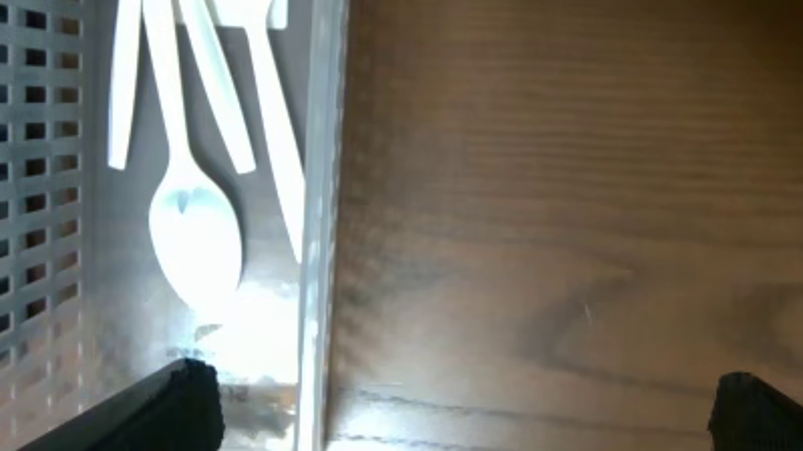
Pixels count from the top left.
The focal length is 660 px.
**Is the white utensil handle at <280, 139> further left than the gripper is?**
yes

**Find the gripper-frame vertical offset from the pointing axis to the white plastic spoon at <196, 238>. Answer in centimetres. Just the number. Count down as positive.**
7

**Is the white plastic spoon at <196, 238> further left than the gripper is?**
yes

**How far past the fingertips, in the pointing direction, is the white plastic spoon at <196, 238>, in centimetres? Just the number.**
17

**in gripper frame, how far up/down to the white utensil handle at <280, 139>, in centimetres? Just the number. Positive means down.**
3

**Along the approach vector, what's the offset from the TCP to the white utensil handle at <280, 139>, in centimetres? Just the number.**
18

